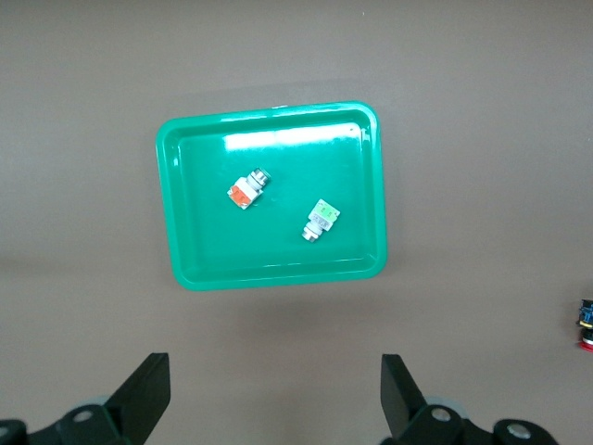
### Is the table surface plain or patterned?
The table surface is plain, with only faint shadows and smudges.

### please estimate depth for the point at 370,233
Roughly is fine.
56 cm.

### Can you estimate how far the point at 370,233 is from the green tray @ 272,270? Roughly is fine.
16 cm.

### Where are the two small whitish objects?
The two small whitish objects are in the tray.

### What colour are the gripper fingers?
The gripper fingers are black.

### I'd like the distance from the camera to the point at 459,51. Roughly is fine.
53 cm.

